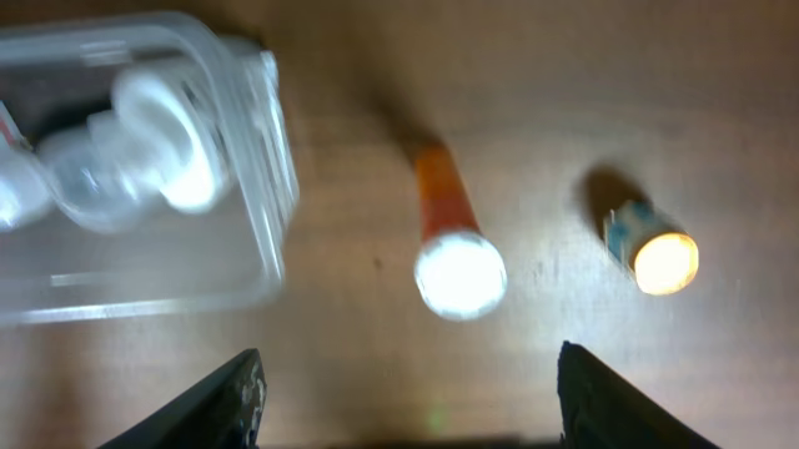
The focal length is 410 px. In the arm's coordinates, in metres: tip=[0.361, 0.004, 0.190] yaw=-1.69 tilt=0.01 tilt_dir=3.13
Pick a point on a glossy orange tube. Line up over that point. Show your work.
Glossy orange tube: at (447, 216)
Where the gripper would land: (397, 148)
Offset right in the picture: about 0.022 m
Offset up in the picture: about 0.000 m
Picture right, in the arm's axes = (cos(yaw), sin(yaw)) = (cos(-1.69), sin(-1.69)) = (-0.119, -0.993)
Picture up, in the arm's axes = (-sin(yaw), cos(yaw)) = (0.993, -0.119)
Move = offset right * picture right + offset up * picture up = 0.022 * (-0.119, -0.993) + 0.000 * (0.993, -0.119) = (-0.003, -0.022) m
Goal = tip + move = (0.361, 0.004) + (-0.003, -0.022) = (0.358, -0.018) m
Distance to move = sqrt((-0.003)^2 + (-0.022)^2) = 0.022 m
Lined up before moving (within 0.02 m)? 0.022 >= 0.02, so no
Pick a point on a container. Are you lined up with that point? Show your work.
Container: at (190, 262)
Where the gripper would land: (397, 148)
Offset right in the picture: about -0.163 m
Offset up in the picture: about -0.094 m
Picture right, in the arm's axes = (cos(yaw), sin(yaw)) = (cos(-1.69), sin(-1.69)) = (-0.119, -0.993)
Picture up, in the arm's axes = (-sin(yaw), cos(yaw)) = (0.993, -0.119)
Move = offset right * picture right + offset up * picture up = -0.163 * (-0.119, -0.993) + (-0.094) * (0.993, -0.119) = (-0.074, 0.173) m
Goal = tip + move = (0.361, 0.004) + (-0.074, 0.173) = (0.287, 0.177) m
Distance to move = sqrt((-0.074)^2 + 0.173^2) = 0.188 m
Lined up (within 0.02 m)? 0.188 >= 0.02, so no
